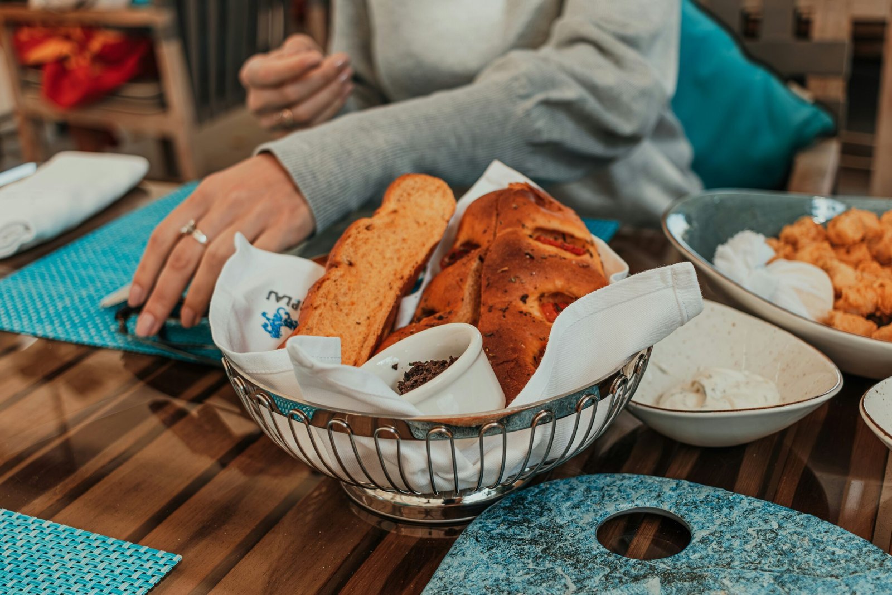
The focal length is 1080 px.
range the toasted bread slice near (377,267) to the oval ceramic bowl near (733,352) ... 8 inches
range the focaccia bread loaf near (491,285) to the point at (418,506) ... 4 inches
range the point at (434,479) to the point at (791,355) ... 8 inches
camera range to the toasted bread slice near (377,267) ... 21 inches
depth of the focaccia bread loaf near (491,285) ... 20 inches
estimated depth of the oval ceramic bowl near (733,352) ... 22 inches
nearer to lens (the point at (791,355) / the point at (434,479)) ... the point at (434,479)
camera depth of the point at (418,506) ... 19 inches
